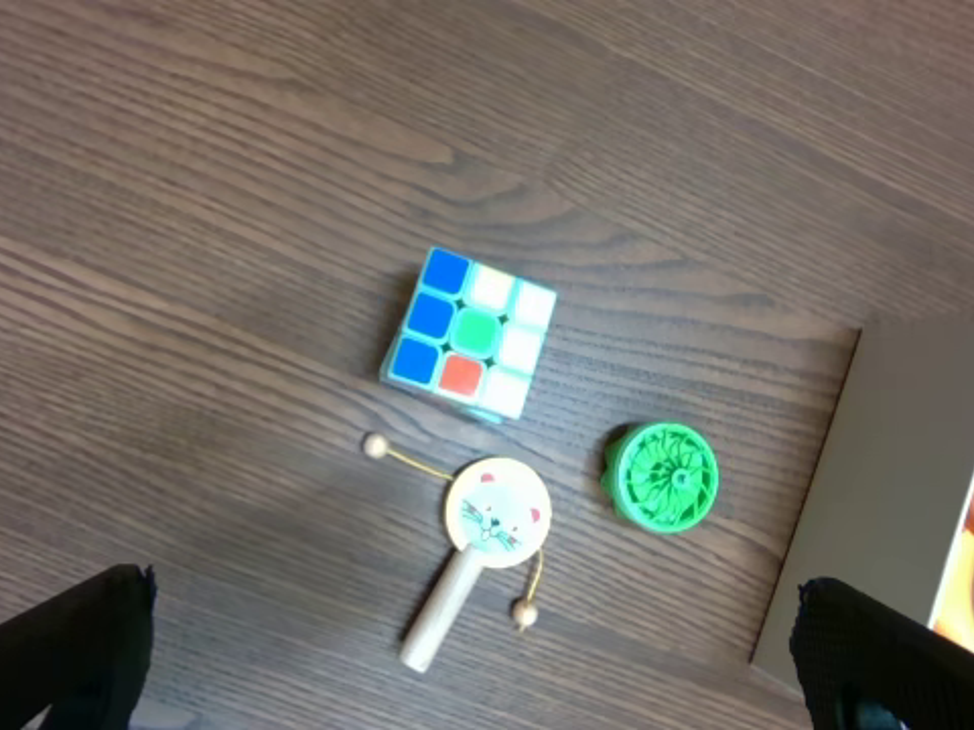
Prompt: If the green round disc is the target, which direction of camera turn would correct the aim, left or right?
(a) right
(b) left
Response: (a) right

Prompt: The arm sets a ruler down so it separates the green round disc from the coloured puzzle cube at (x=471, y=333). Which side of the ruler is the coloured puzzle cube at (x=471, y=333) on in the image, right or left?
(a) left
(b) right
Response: (a) left

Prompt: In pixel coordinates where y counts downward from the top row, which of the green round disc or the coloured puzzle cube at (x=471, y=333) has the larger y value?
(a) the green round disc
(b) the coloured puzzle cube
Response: (a) the green round disc

